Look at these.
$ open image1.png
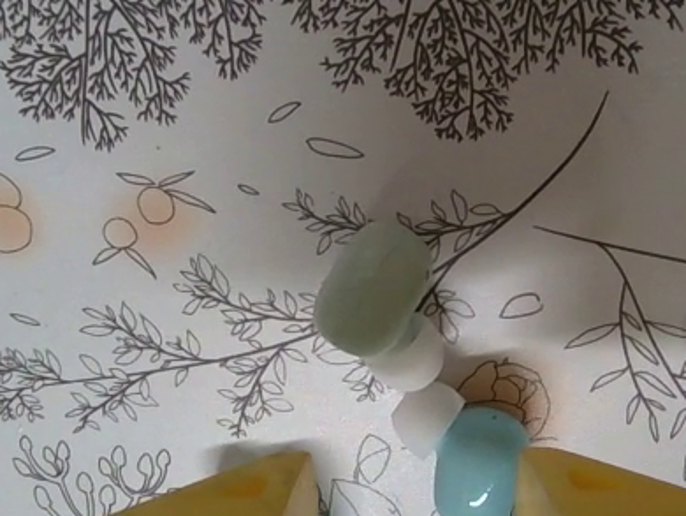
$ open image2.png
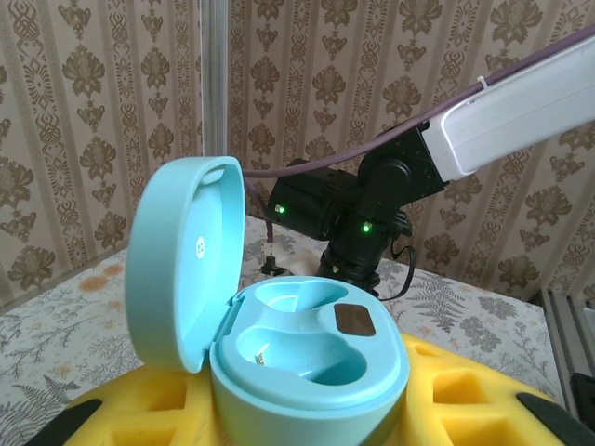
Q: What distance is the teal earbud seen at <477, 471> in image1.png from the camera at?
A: About 106mm
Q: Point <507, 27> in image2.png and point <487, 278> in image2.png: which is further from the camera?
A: Point <487, 278> in image2.png
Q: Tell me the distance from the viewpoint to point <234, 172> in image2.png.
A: About 91mm
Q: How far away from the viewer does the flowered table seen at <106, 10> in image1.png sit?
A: About 109mm
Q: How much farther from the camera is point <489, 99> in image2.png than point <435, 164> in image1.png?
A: 169mm
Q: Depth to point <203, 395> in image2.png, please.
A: About 63mm
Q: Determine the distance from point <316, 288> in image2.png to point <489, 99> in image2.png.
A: About 248mm
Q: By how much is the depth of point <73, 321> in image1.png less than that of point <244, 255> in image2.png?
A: 538mm
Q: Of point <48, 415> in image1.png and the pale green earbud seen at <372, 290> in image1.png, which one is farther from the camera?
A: Point <48, 415> in image1.png
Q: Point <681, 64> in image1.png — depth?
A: About 91mm
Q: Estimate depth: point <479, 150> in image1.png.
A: About 102mm
